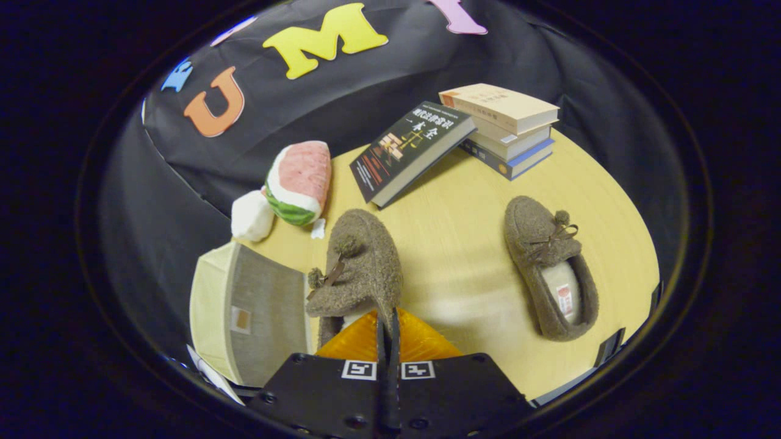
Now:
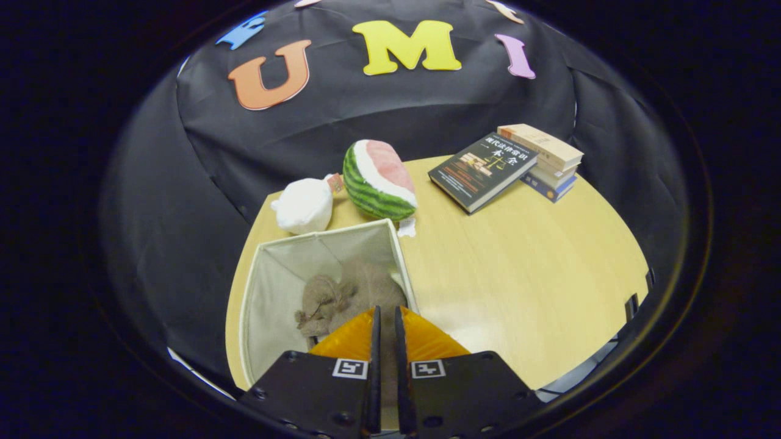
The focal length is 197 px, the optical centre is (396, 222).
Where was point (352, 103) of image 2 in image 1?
[287, 108]
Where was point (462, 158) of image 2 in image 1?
[381, 141]
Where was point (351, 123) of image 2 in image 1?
[293, 127]
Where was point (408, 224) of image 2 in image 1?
[319, 226]
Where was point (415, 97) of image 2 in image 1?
[343, 85]
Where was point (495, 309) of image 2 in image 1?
hidden
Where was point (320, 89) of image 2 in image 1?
[256, 104]
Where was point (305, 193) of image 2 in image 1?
[244, 207]
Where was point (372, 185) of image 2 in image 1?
[274, 196]
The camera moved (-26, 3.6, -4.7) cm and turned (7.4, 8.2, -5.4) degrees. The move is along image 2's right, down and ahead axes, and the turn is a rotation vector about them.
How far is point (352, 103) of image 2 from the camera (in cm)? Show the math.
In image 1: (287, 108)
Lens distortion: too large to triangulate
Depth by eye ≈ 53.3 cm
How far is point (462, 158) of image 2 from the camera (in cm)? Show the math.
In image 1: (381, 141)
Lens distortion: too large to triangulate
Depth by eye ≈ 49.0 cm
